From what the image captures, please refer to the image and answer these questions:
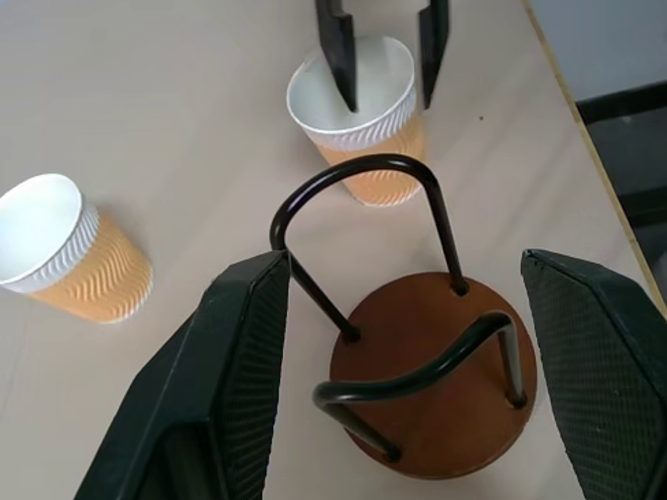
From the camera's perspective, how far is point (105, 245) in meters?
0.326

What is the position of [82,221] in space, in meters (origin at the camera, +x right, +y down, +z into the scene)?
(-0.140, -0.016, 0.303)

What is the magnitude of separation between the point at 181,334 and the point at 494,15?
0.394 metres

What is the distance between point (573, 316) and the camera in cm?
8.2

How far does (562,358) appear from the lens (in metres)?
0.086

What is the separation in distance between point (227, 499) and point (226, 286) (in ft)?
0.096

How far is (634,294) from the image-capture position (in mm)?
75

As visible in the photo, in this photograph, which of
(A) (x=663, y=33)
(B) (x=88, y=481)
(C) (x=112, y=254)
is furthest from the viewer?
(A) (x=663, y=33)

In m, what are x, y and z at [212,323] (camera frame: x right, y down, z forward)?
(-0.016, 0.010, 0.074)

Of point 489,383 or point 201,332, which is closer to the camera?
point 201,332

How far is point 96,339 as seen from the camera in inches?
14.29

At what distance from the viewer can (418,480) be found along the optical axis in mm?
257

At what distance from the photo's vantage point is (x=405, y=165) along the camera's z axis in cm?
20.2

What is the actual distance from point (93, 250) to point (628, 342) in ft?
1.006

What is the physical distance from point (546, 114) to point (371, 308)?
168 millimetres

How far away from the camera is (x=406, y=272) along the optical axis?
1.030ft

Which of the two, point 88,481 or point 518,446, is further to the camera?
point 518,446

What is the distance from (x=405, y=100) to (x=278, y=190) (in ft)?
0.435

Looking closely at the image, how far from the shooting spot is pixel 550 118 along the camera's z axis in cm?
33.3

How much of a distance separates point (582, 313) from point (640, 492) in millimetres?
25

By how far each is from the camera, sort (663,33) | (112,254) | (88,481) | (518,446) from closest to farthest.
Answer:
(88,481), (518,446), (112,254), (663,33)

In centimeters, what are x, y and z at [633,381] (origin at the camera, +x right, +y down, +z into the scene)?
(3.6, 1.6, 6.4)
